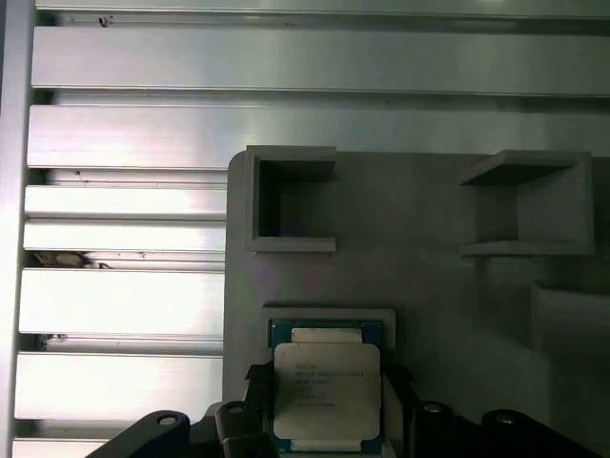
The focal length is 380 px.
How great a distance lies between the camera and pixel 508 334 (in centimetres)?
17.1

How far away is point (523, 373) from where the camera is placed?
6.70 inches

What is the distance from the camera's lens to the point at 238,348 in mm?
170

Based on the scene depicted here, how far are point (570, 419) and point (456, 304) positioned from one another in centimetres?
7.3

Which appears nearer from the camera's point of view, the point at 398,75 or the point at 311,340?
the point at 311,340

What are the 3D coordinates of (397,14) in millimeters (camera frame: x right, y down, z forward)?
(46, -108, 185)

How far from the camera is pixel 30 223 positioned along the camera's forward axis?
0.181 m

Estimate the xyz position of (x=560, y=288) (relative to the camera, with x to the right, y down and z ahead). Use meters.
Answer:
(0.114, 0.024, 0.165)

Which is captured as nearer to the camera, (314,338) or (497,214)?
(314,338)

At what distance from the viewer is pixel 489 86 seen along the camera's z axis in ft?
0.598

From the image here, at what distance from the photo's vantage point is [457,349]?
171 millimetres

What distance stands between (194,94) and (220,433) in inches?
5.97

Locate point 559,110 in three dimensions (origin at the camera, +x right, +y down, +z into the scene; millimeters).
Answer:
(125, -60, 182)

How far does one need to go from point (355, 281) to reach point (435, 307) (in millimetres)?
38

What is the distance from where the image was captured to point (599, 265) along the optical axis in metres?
0.172

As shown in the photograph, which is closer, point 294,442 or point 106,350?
point 294,442

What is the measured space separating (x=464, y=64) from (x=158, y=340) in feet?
0.652

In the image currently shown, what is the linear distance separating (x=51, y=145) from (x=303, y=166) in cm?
12.9

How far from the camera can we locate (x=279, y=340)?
5.87 inches

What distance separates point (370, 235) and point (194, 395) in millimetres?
111

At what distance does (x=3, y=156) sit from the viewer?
0.595 ft
